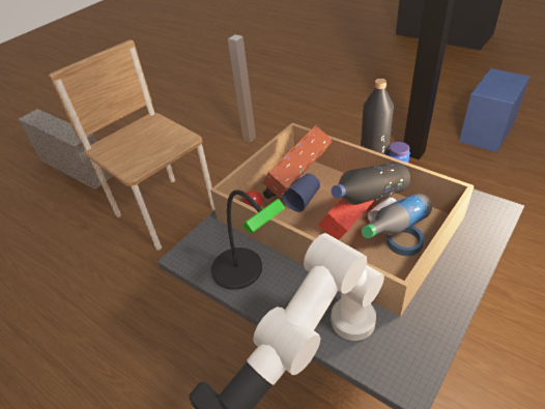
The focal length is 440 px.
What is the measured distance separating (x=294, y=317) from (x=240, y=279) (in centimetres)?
42.1

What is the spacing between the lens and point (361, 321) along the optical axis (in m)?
1.006

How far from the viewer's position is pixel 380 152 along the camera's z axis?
1.374 metres

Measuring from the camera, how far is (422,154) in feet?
8.636

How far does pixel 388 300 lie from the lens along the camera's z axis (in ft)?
3.443

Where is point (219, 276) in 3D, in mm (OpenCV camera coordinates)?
(-139, 191, 1166)

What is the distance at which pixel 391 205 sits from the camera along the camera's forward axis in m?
1.134

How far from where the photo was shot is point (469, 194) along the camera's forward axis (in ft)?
3.913

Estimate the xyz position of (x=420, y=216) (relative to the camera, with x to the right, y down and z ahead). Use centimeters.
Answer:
(39.6, 3.4, 118.8)

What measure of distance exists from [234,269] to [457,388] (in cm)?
104.1

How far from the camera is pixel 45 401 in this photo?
1.730m

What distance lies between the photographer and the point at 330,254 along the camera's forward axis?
0.786 metres

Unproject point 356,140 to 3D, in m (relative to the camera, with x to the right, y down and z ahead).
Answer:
(0.536, -0.405, 2.819)

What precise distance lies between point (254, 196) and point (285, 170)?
0.472 feet

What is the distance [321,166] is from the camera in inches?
58.79
